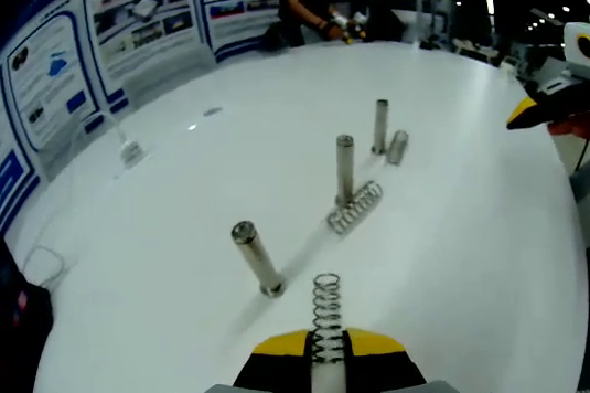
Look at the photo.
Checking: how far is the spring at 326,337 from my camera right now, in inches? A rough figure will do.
5 inches
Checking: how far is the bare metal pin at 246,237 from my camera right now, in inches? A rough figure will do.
4 inches
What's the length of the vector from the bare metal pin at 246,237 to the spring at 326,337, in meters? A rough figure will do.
0.07 meters
